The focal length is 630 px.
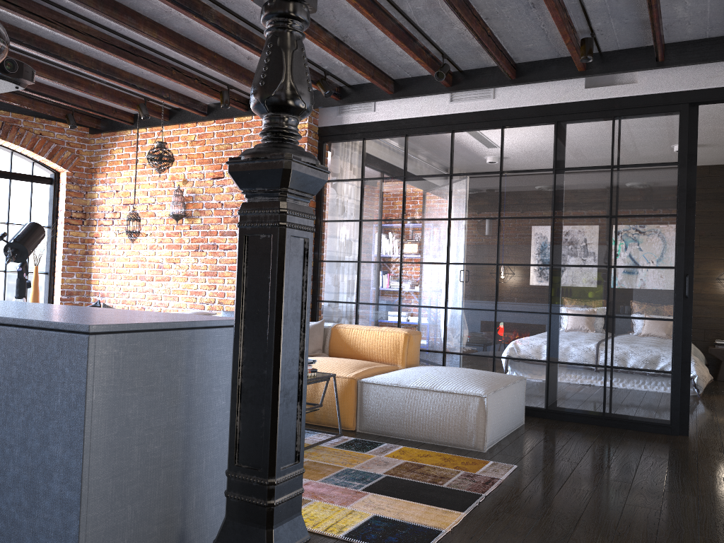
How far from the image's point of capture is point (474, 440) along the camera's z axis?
377 centimetres

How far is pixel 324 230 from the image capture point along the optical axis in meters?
5.87

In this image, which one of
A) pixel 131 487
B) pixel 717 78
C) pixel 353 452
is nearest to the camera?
pixel 131 487

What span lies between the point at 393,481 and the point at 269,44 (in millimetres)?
2219

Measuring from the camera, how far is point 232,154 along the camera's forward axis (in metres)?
6.16

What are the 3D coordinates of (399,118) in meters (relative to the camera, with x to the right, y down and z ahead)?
(0.33, -1.38, 5.51)

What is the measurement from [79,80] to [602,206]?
15.0 feet

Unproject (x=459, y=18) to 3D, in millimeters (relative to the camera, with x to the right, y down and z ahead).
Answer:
(588, -1557, 3792)

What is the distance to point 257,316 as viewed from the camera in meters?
1.58

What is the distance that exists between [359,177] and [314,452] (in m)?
2.89

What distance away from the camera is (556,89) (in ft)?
16.0

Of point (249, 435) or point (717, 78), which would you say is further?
point (717, 78)

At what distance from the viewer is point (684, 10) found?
384 centimetres

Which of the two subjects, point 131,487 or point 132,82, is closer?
point 131,487

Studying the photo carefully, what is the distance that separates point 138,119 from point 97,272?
181cm

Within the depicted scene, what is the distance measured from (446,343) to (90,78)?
389 cm

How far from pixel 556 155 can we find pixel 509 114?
520 mm

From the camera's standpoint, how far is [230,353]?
6.17ft

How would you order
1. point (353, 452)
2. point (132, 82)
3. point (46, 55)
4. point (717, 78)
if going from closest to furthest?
1. point (353, 452)
2. point (717, 78)
3. point (46, 55)
4. point (132, 82)

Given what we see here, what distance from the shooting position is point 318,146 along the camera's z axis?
5.92 meters

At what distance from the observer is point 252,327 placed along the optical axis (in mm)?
1583

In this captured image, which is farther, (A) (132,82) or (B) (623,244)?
(A) (132,82)

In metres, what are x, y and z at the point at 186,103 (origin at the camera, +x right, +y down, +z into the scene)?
(-1.69, -1.65, 6.02)
